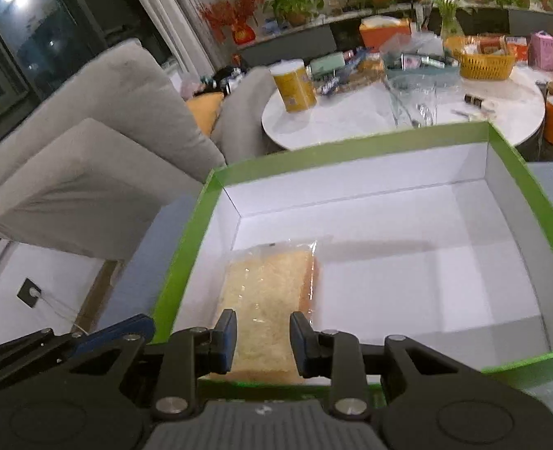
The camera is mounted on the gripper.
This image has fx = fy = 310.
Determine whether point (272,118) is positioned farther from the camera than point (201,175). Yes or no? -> yes
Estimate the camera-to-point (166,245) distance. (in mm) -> approx. 358mm
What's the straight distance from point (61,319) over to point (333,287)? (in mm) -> approx. 1166mm
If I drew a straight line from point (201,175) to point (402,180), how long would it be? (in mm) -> approx. 397mm
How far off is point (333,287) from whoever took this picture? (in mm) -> approx. 235mm
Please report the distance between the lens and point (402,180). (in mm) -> approx. 273mm
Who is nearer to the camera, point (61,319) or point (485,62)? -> point (485,62)
